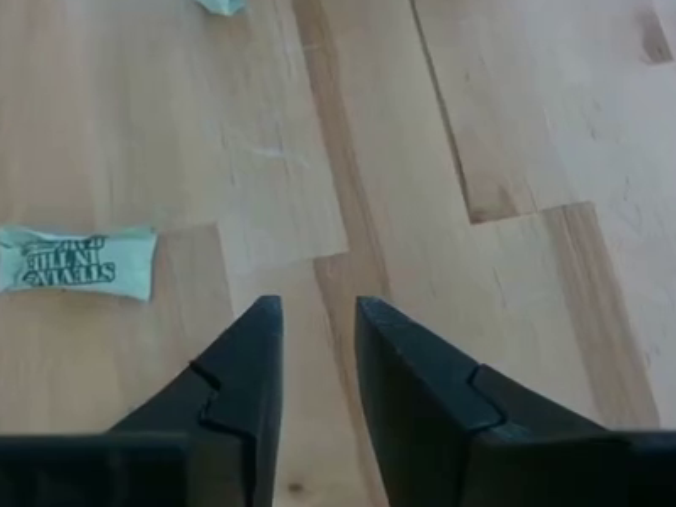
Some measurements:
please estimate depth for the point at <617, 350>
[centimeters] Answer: about 19.5 cm
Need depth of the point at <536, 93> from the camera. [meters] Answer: about 0.205 m
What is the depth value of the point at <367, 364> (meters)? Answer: about 0.096 m
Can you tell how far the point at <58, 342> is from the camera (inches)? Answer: about 7.2 in
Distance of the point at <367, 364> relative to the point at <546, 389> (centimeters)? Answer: about 11.8 cm
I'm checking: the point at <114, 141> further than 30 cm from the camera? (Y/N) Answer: N
